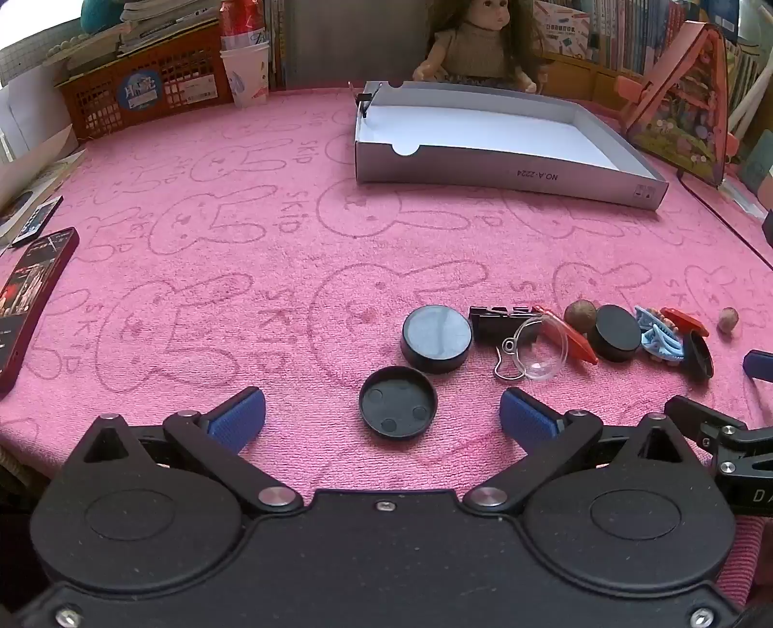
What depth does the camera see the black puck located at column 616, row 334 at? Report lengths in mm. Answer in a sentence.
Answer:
The distance from the camera to the black puck located at column 616, row 334 is 170mm.
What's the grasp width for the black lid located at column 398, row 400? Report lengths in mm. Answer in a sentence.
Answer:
The width across the black lid located at column 398, row 400 works out to 34mm.
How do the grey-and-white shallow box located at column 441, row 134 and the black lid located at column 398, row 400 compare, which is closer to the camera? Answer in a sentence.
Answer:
Measured from the camera, the closer of the grey-and-white shallow box located at column 441, row 134 and the black lid located at column 398, row 400 is the black lid.
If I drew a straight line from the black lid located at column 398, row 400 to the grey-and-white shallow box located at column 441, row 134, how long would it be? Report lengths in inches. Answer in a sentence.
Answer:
The actual distance between the black lid located at column 398, row 400 and the grey-and-white shallow box located at column 441, row 134 is close to 12in.
